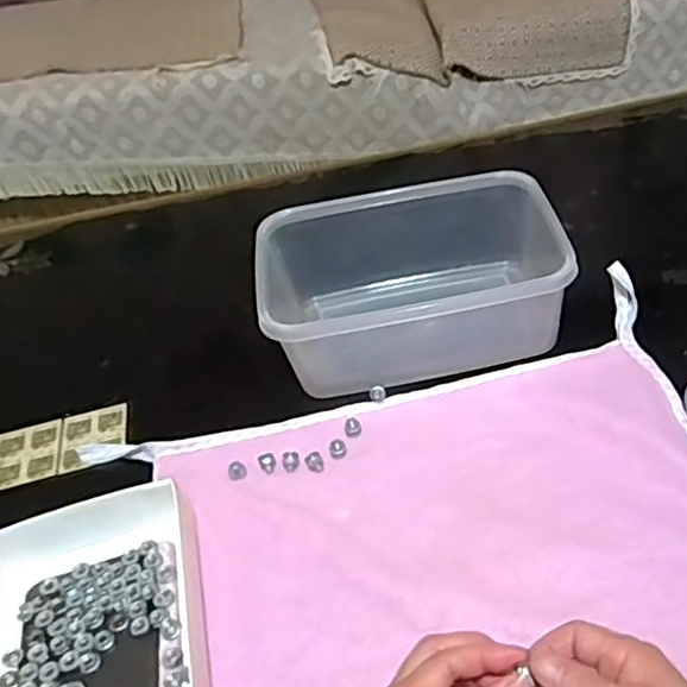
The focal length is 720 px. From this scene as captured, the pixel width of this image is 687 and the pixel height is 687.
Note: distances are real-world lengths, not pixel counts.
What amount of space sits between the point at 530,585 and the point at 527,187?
33.1 cm

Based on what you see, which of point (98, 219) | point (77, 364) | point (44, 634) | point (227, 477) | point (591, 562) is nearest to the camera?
point (591, 562)

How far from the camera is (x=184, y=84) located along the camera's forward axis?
1.234m

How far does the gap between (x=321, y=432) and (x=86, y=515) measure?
16.8cm

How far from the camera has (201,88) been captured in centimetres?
123.2

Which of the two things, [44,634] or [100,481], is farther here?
[100,481]

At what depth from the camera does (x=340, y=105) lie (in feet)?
4.126

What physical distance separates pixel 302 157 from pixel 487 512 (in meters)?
0.956

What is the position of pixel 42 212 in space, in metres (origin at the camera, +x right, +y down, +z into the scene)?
(-0.521, -0.228, 1.411)

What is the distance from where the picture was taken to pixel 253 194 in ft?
2.756

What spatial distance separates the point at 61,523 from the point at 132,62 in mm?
956

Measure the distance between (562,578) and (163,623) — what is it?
253 millimetres

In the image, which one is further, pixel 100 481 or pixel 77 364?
pixel 77 364

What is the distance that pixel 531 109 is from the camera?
1.318m

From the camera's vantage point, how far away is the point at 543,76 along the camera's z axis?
4.243ft

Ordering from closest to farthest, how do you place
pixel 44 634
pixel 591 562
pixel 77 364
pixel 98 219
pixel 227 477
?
1. pixel 591 562
2. pixel 44 634
3. pixel 227 477
4. pixel 77 364
5. pixel 98 219

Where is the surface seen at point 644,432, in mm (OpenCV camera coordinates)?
(215, 63, 484)

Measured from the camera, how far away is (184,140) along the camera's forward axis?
127.4cm

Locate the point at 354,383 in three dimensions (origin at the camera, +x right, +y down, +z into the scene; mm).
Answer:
(12, 33, 577)

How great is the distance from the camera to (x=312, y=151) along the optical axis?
4.270 feet

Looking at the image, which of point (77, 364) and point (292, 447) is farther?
point (77, 364)

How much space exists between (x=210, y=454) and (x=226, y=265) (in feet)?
0.776

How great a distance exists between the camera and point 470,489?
491 mm
